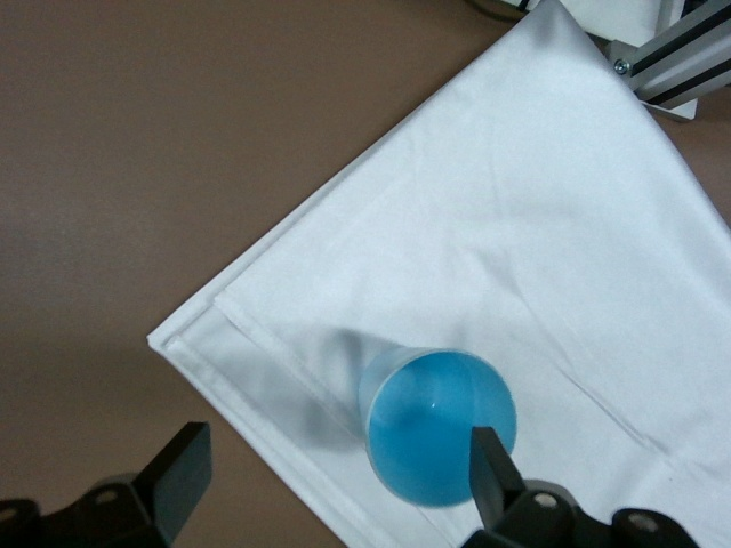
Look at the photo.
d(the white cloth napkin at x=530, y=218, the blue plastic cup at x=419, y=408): 15 centimeters.
